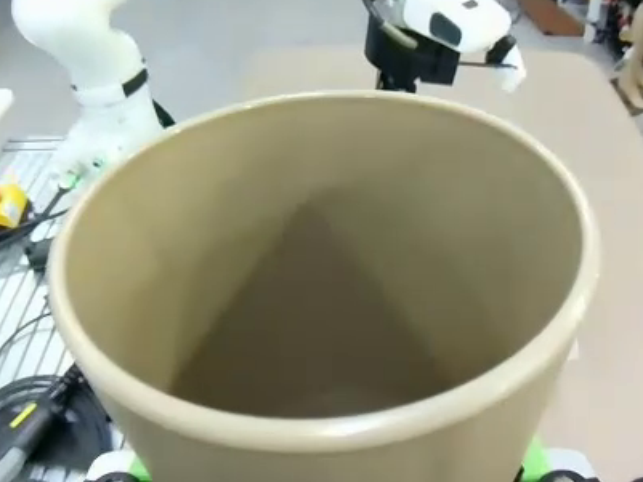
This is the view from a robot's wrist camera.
**At what distance from the camera does pixel <53, 436> appear? Give it in mm. Reply in plain English.**
Depth: 603 millimetres.

**How far does the camera sit from pixel <382, 64>? Give it in mm. Reply in plain English.**
Maybe 497 millimetres.

**camera to pixel <5, 85> distance pls
Give it in mm. Reply in plain English.**
I'd say 2735 millimetres.

**Estimate, in the real 3D scene, the distance from pixel <382, 64> to pixel <53, 436>. Give it in mm. Reply in plain English.**
roughly 541 millimetres

